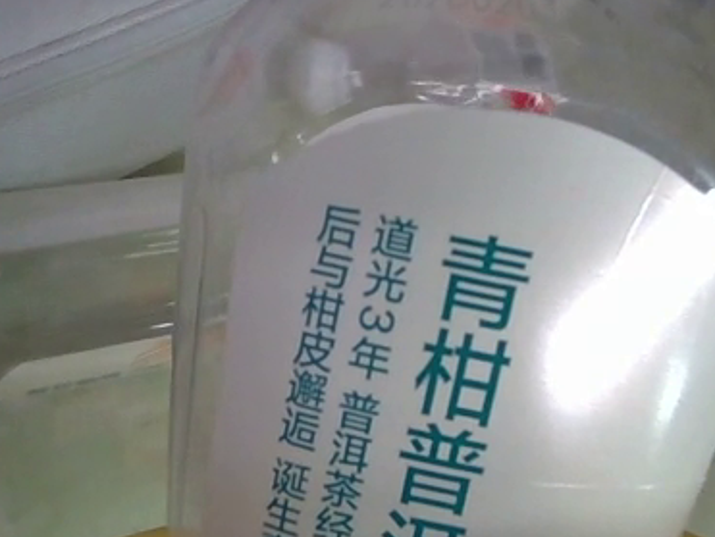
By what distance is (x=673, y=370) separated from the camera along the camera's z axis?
2.36 inches

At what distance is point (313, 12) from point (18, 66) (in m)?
0.19

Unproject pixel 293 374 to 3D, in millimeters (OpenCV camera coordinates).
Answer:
(-5, 8, 60)

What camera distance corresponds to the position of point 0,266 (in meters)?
0.29

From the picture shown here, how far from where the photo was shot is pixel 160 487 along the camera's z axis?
271 mm

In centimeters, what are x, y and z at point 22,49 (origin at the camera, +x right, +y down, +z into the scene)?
(-9.9, -6.5, 22.6)

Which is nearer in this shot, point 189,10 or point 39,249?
point 189,10

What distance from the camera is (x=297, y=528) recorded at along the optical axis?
61 millimetres

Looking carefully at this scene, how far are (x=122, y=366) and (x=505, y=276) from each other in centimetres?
21.2

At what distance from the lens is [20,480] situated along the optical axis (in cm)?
25.6

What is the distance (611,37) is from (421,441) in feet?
0.12

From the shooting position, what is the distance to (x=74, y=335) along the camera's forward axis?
0.934 ft

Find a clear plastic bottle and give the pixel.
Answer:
(498, 374)

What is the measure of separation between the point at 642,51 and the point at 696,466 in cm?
3.5

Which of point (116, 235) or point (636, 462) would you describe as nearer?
point (636, 462)

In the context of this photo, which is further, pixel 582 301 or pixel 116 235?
pixel 116 235

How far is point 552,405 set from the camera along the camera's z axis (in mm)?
58

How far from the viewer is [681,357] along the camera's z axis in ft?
0.20
